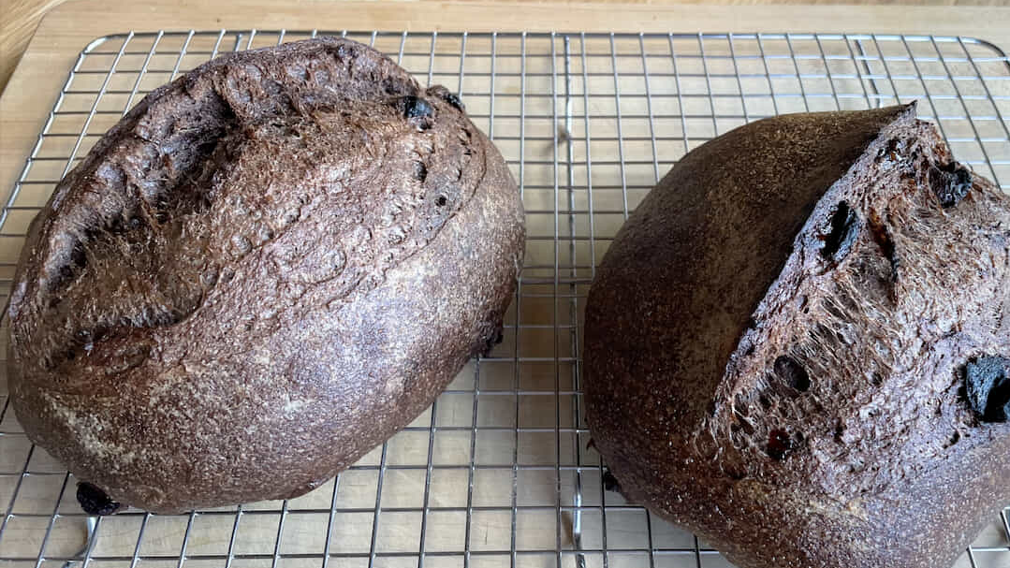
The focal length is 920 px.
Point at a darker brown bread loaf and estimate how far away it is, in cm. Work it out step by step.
Pixel: (259, 277)
Edges: (30, 434), (475, 129)
Apparent size = √((475 − 30)² + (434 − 129)²) = 539 px
Real size ≈ 18.0 cm
Distance from the camera = focal length × real size / apparent size = 920 × 18.0 / 539 = 30.7 cm
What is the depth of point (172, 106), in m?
0.325
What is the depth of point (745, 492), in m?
0.294
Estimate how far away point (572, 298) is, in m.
0.407
